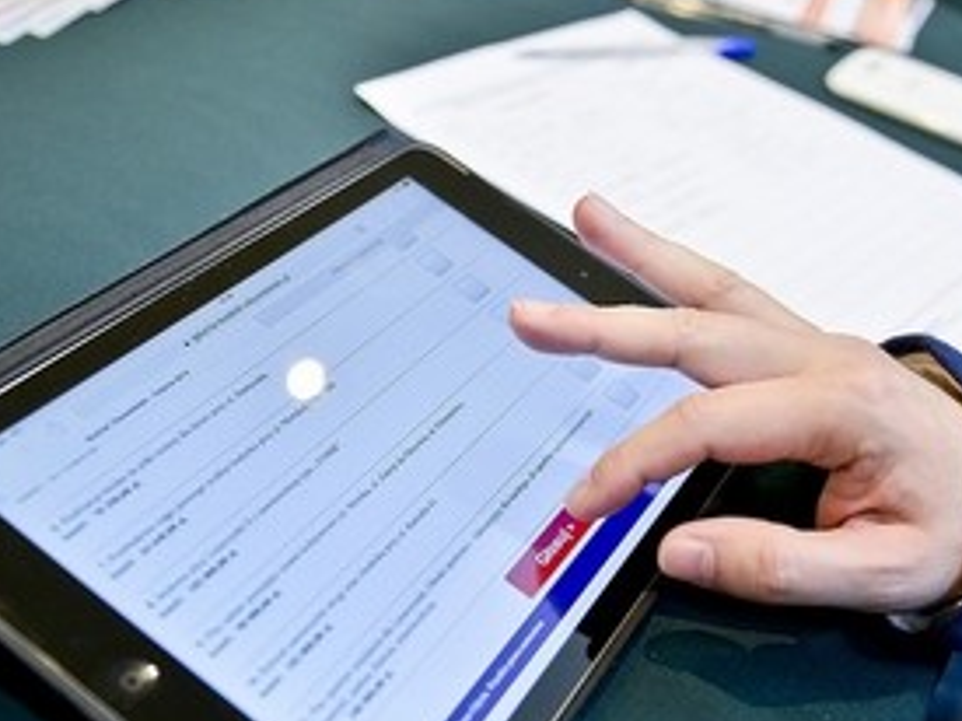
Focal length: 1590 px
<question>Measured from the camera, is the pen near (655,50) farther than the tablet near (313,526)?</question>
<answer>Yes.</answer>
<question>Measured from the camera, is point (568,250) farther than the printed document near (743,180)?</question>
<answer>No.</answer>
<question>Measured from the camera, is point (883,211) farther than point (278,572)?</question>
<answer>Yes.</answer>
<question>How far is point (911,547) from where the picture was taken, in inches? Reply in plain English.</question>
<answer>Around 17.1 inches.</answer>
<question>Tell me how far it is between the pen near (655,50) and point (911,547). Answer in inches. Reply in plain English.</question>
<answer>I get 13.6 inches.</answer>
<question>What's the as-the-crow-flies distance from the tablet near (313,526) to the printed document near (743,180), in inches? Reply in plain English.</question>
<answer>Somewhere around 11.6 inches.</answer>
